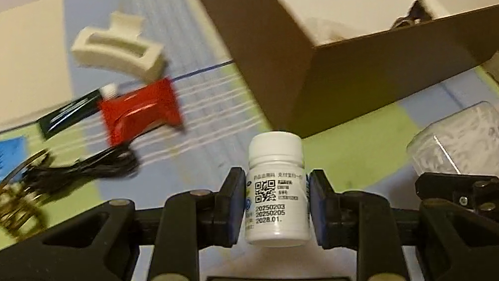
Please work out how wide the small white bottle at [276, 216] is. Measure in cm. 2.3 centimeters
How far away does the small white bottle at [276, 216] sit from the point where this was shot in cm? 13.1 centimeters
